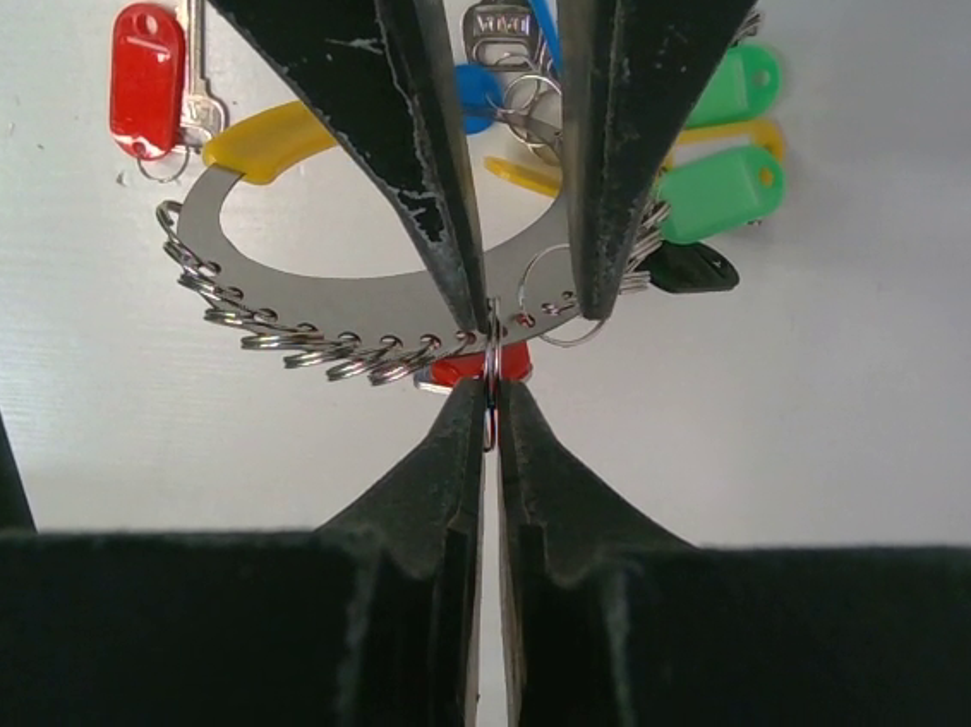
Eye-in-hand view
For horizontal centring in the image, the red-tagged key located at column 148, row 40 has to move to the right.
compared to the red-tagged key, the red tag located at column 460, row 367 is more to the right in this shot.
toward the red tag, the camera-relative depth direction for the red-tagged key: closer
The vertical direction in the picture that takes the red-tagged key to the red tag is down.
